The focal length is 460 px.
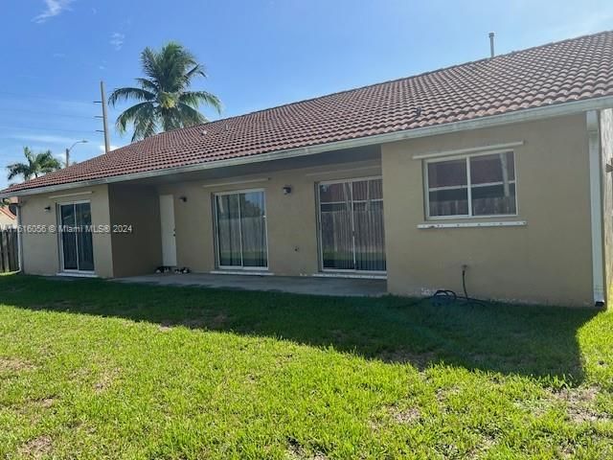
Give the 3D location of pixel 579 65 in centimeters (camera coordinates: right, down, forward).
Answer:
(513, -308, 872)

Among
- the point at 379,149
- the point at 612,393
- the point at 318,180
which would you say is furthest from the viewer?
the point at 318,180

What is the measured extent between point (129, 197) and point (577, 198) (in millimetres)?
12094

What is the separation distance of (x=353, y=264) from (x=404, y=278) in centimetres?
289

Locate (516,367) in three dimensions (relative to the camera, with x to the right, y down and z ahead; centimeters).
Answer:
(209, 137, 463)

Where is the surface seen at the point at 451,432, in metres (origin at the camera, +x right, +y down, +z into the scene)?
(1.06, 1.48, 3.38)

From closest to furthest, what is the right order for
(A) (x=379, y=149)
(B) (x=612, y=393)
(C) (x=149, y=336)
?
(B) (x=612, y=393), (C) (x=149, y=336), (A) (x=379, y=149)

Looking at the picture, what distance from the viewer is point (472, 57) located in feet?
43.2

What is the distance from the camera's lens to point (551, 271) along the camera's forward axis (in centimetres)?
731

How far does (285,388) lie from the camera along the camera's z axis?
4.33m

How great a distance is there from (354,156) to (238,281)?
4.45m

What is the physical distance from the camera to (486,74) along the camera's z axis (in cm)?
1079

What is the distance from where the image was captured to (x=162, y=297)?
9.92 meters

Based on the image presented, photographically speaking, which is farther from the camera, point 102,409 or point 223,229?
point 223,229

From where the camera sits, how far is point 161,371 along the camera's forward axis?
501cm

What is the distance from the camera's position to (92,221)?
14266 mm

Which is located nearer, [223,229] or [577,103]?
[577,103]

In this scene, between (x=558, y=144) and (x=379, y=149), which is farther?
(x=379, y=149)

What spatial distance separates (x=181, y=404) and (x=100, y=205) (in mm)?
11370

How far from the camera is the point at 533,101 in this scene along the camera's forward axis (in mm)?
7312

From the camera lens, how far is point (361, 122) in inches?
394

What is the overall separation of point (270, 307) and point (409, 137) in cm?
387

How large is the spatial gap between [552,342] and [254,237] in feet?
29.9
